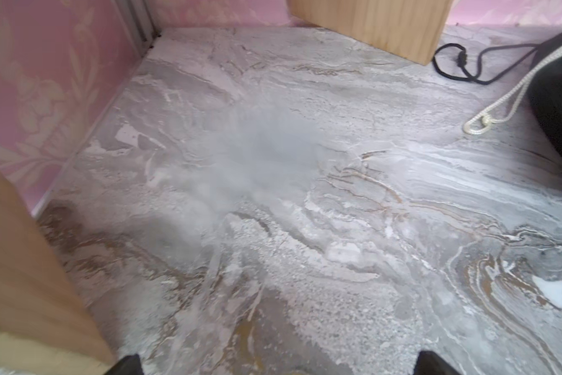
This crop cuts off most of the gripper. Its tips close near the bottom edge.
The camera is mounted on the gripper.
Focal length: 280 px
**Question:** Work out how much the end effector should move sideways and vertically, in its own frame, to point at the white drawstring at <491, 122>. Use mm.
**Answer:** right: 188 millimeters; up: 37 millimeters

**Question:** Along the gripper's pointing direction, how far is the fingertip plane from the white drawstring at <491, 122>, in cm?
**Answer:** 19.3 centimeters

